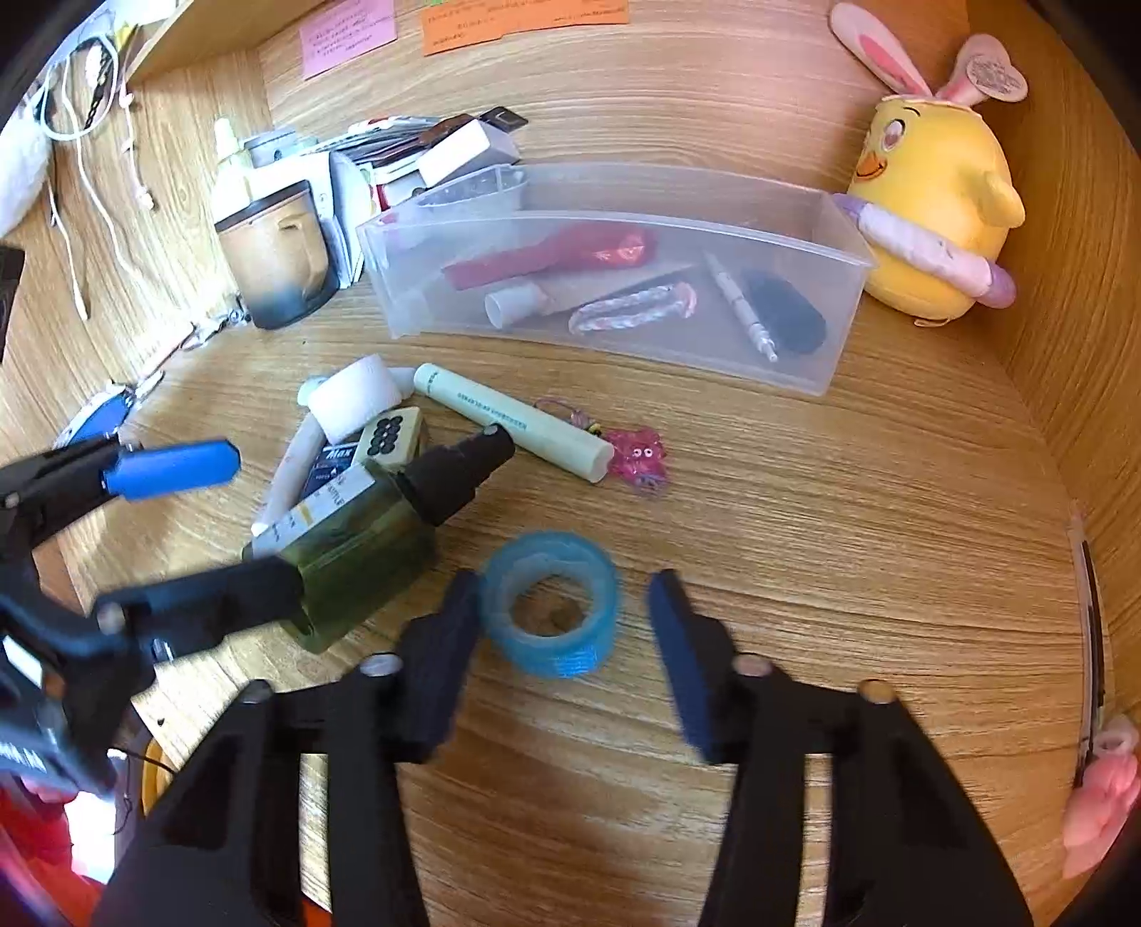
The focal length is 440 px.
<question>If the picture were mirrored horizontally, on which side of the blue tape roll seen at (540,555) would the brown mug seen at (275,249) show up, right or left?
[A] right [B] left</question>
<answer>[A] right</answer>
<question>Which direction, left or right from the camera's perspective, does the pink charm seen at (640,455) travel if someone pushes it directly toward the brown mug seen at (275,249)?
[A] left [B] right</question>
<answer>[A] left</answer>
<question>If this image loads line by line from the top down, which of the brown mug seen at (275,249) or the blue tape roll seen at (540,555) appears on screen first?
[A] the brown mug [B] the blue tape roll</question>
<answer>[A] the brown mug</answer>
